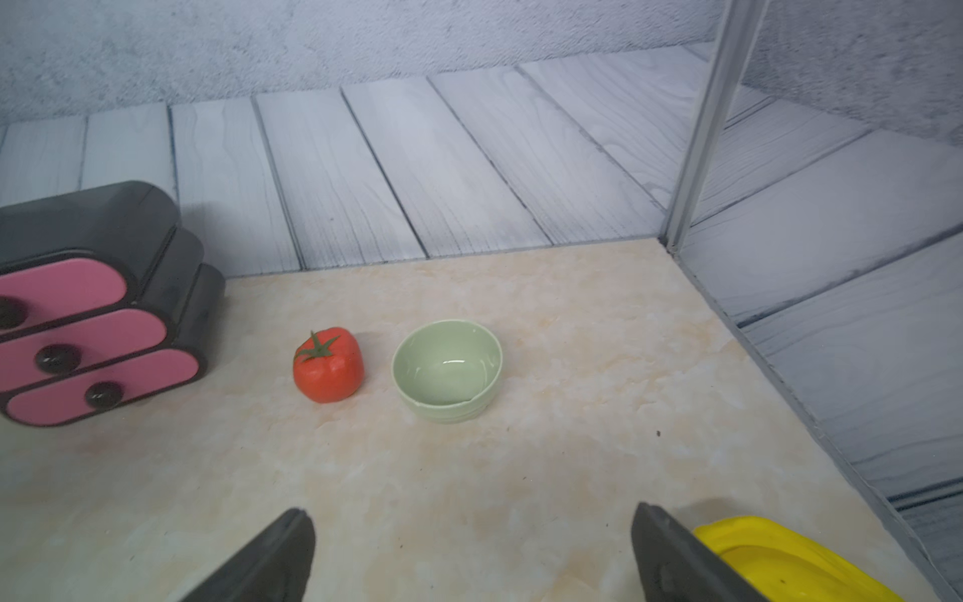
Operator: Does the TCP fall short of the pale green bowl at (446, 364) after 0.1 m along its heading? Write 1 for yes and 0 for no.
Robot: 1
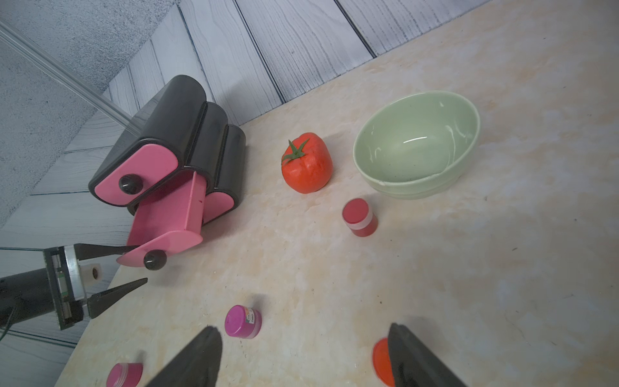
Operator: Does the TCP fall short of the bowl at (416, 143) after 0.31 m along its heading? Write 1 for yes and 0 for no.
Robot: 0
